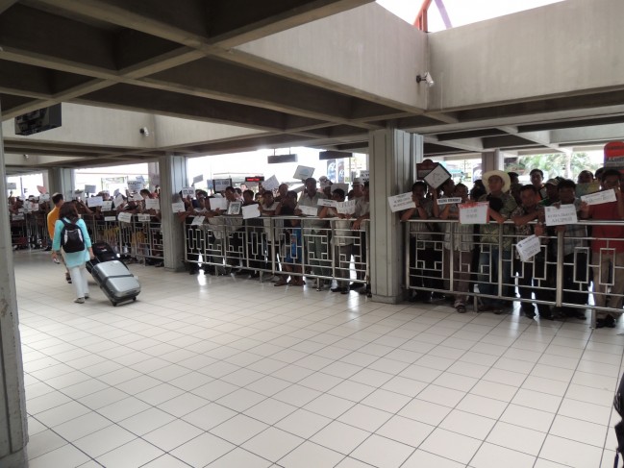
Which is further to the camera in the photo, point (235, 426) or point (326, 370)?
point (326, 370)

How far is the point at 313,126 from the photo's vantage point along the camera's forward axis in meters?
6.28

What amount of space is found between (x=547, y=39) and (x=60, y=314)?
7.05 m

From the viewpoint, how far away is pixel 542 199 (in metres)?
5.75

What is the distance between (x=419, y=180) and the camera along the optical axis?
259 inches

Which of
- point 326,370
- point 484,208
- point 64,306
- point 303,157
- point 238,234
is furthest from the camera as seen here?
point 303,157

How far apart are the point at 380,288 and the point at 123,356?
3.58 metres

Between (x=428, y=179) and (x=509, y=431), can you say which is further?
(x=428, y=179)

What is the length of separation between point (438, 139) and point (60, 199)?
7121mm

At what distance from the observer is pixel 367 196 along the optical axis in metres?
7.07

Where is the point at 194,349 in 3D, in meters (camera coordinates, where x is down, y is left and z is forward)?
(1.23, 1.25, 4.72)

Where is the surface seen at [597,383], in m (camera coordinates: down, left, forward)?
(1.24, -2.35, 3.63)

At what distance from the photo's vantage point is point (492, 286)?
5.90 m

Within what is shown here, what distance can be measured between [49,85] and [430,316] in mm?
4986

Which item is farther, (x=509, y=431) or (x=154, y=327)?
(x=154, y=327)

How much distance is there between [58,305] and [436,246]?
5863 millimetres

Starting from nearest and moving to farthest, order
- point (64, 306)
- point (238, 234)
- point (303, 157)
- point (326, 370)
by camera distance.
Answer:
point (326, 370) < point (64, 306) < point (238, 234) < point (303, 157)

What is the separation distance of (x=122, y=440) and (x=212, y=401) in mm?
718

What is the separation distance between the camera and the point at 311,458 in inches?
106

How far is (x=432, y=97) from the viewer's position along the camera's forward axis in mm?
5400

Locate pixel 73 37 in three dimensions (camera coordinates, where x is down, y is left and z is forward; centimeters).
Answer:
(-142, 173, 320)

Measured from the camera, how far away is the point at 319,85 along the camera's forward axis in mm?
4000

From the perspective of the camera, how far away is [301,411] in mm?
3289
